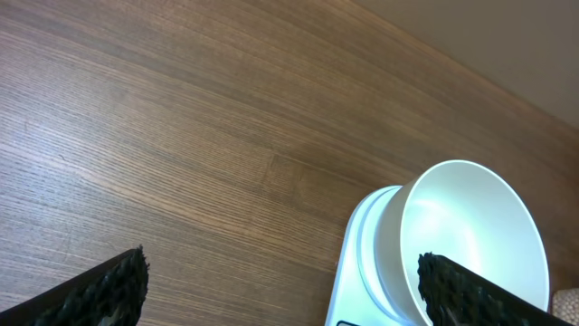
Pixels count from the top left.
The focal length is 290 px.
Horizontal alignment with the bowl at 457,216 requires moving which way, left or right?
A. right B. left
Answer: A
In the eye-in-hand camera, how far vertically is the scale at 363,307 from the gripper's approach line?
A. 18.1 centimeters down B. 18.1 centimeters up
Answer: A
how far is the bowl at 457,216 in front of gripper along the direction its pointing
A. 3.2 centimeters B. 19.7 centimeters C. 10.8 centimeters D. 5.9 centimeters
Answer: B
In which direction and by how much should the end effector translate sideways to align with the scale at 363,307?
A. 7.3 centimeters left B. 7.3 centimeters right
Answer: B
